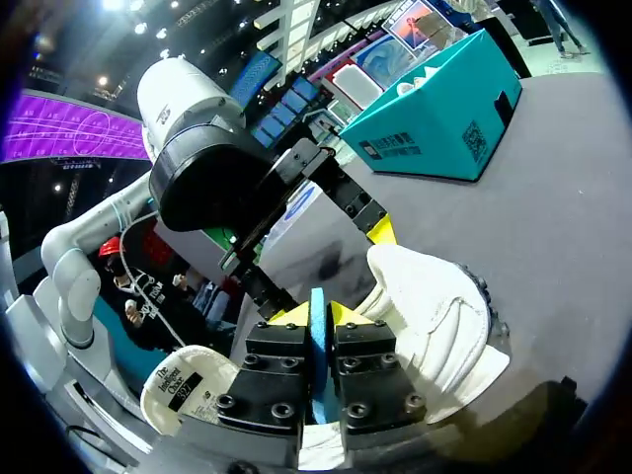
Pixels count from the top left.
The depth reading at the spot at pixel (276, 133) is 6.8m.
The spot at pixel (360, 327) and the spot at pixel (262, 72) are 7.7m apart.
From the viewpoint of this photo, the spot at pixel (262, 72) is 5.4m away.
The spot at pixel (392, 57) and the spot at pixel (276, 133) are 5.2m apart.
